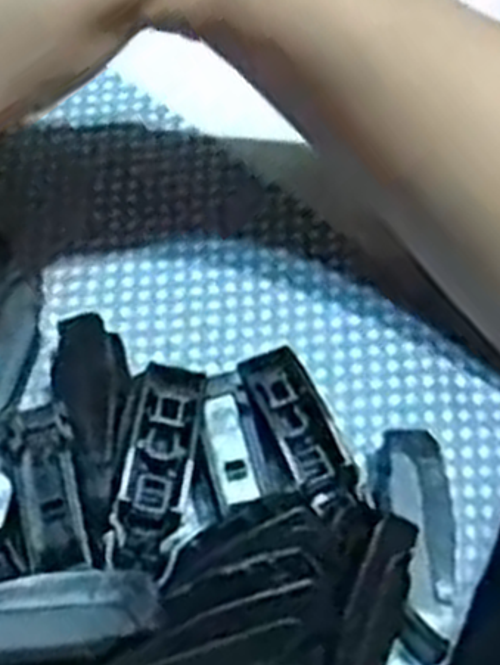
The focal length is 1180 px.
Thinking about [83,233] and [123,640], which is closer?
[123,640]

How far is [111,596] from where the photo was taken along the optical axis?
0.848ft

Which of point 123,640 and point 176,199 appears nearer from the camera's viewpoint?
point 123,640

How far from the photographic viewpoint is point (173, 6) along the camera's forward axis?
0.869 ft

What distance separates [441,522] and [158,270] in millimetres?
110

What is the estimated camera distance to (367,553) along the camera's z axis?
0.949 feet

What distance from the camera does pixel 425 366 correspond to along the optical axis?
1.124 ft

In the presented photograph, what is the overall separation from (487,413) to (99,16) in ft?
0.52

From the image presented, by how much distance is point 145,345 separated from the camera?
340 mm

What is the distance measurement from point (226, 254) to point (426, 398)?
0.07 metres

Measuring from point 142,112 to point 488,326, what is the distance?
5.20 inches

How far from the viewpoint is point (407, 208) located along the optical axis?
311 mm

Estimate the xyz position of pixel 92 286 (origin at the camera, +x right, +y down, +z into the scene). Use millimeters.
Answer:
(-47, -14, 349)

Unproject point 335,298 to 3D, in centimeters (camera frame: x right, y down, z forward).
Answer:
(2.5, -1.0, 35.1)

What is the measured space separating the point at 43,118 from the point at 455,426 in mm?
161

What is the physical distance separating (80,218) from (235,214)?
0.157 ft

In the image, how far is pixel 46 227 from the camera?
0.35 meters

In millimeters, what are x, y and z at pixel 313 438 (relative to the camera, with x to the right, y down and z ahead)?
(16, 28, 319)

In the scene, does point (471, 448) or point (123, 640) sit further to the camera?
point (471, 448)

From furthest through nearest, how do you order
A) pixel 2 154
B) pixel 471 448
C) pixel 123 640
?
pixel 2 154
pixel 471 448
pixel 123 640

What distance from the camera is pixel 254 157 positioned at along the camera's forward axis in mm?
377

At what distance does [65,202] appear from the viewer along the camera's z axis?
360 millimetres

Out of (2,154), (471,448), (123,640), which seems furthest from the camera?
(2,154)
